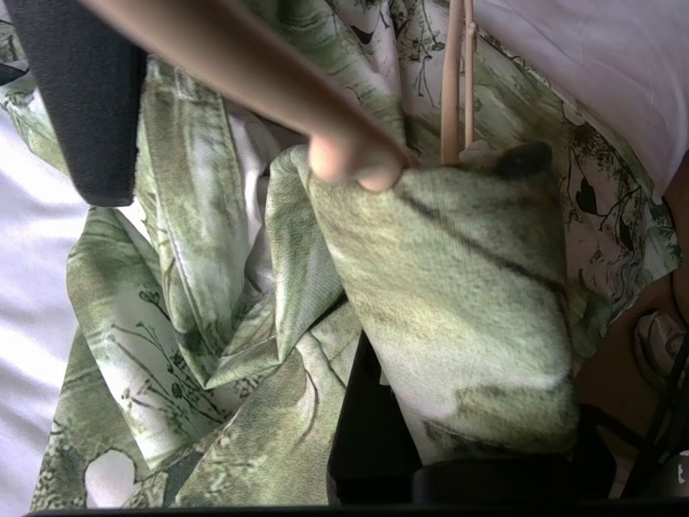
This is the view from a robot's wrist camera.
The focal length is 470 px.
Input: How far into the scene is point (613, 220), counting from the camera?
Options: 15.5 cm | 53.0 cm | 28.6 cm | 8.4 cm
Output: 28.6 cm
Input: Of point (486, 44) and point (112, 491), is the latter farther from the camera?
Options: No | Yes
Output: No
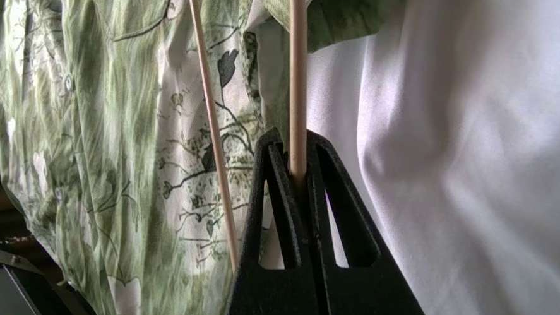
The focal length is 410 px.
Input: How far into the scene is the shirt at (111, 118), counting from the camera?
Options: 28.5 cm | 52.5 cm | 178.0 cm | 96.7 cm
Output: 28.5 cm
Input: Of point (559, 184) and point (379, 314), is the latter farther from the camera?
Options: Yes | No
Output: No
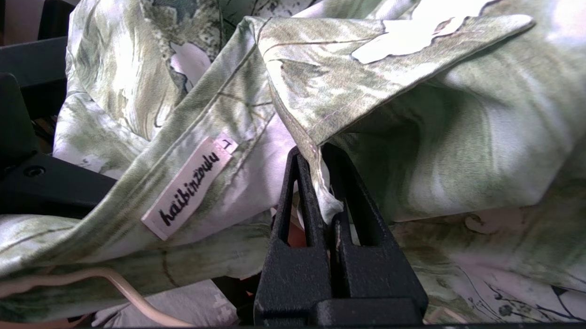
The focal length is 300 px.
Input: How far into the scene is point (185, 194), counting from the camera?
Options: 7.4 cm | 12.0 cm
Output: 12.0 cm
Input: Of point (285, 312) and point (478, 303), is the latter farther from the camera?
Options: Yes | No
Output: Yes
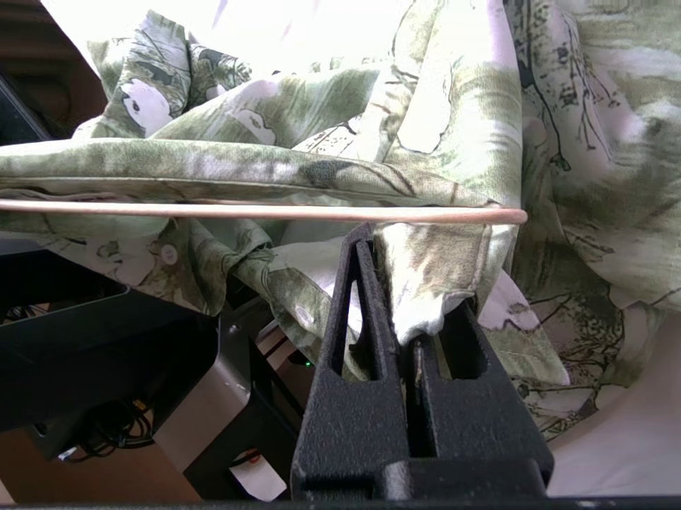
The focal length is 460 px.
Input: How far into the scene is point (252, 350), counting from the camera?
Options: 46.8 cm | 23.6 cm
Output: 46.8 cm
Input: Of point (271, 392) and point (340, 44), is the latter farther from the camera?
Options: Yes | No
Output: No
